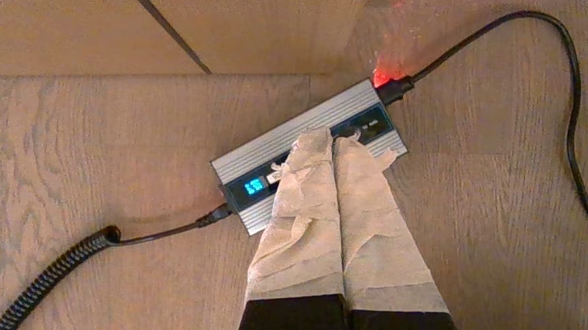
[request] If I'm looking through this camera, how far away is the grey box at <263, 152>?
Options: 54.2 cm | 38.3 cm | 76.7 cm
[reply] 54.2 cm
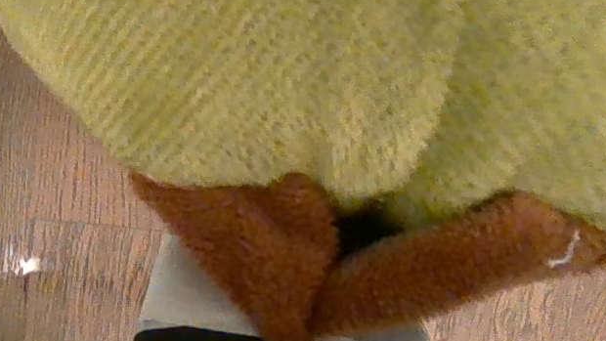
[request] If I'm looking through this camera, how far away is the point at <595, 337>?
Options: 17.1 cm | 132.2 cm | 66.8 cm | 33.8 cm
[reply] 66.8 cm
